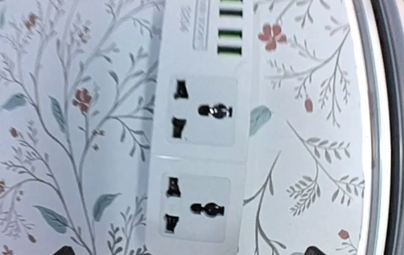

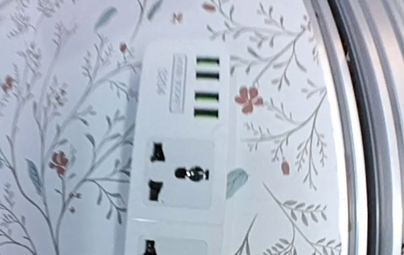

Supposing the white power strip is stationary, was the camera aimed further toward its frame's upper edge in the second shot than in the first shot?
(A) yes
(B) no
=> A
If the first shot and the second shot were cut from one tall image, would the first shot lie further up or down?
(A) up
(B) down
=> B
